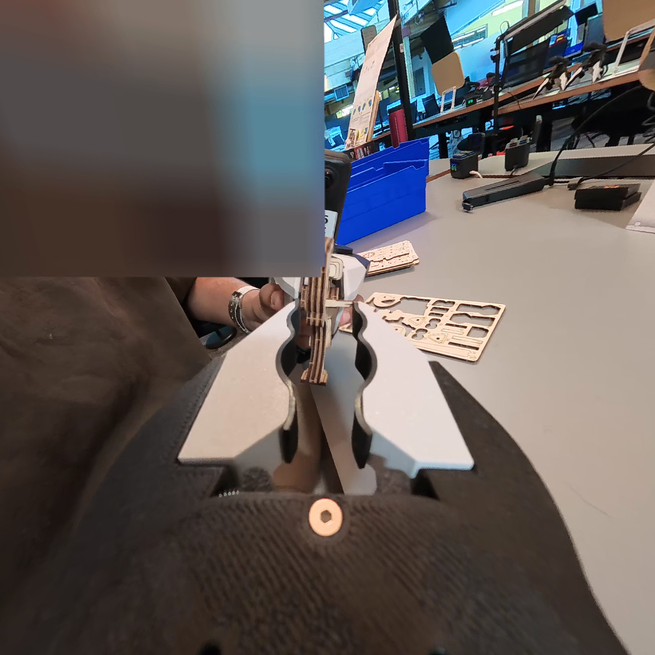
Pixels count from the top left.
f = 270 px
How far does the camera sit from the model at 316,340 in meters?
0.156 m.
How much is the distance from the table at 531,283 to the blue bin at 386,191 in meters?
0.372 m.
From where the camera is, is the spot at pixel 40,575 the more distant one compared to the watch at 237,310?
Nope.
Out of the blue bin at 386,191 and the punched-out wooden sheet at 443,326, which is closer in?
The punched-out wooden sheet.
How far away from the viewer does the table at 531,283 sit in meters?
0.309 m.
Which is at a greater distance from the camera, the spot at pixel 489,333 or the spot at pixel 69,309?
The spot at pixel 489,333.
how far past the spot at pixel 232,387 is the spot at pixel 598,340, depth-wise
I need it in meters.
0.143 m.
